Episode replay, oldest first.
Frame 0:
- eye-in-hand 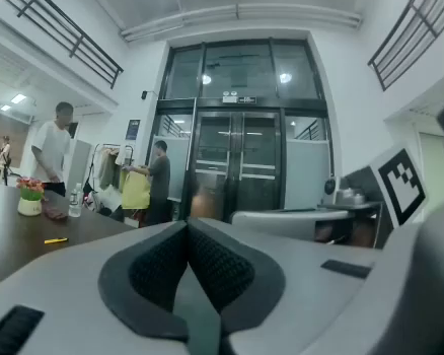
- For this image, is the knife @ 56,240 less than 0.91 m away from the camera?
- Yes.
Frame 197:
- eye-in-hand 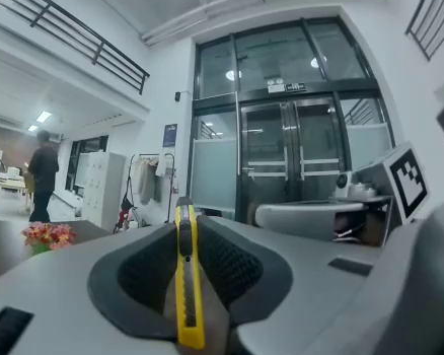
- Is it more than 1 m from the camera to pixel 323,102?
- Yes.
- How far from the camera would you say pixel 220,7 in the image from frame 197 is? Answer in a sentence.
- I'd estimate 2.09 m.
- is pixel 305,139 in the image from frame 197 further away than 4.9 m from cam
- No.
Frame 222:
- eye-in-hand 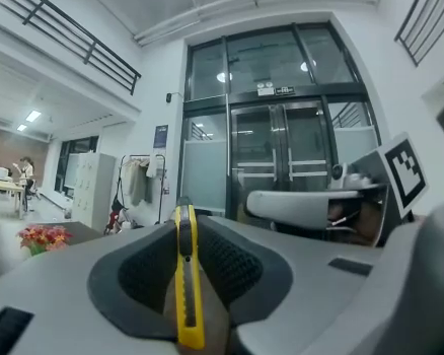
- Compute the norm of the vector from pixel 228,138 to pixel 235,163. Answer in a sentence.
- The distance is about 0.45 m.
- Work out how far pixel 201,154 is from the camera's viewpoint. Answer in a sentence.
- The camera is 2.74 m from pixel 201,154.
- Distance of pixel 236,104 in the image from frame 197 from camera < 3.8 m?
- Yes.
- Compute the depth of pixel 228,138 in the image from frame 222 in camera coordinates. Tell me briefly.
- About 2.57 m from the camera.
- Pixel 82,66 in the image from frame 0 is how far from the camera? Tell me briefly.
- 1.59 m, roughly.
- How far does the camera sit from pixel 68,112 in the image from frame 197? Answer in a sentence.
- I'd estimate 2.38 m.
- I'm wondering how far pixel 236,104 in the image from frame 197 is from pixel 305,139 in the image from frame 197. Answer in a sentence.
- They're about 1.28 m apart.
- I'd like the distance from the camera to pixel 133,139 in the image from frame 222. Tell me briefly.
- Around 2.72 m.
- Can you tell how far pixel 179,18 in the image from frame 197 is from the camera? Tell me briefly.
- About 2.18 m.
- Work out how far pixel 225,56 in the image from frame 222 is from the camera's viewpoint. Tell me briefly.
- Around 2.71 m.
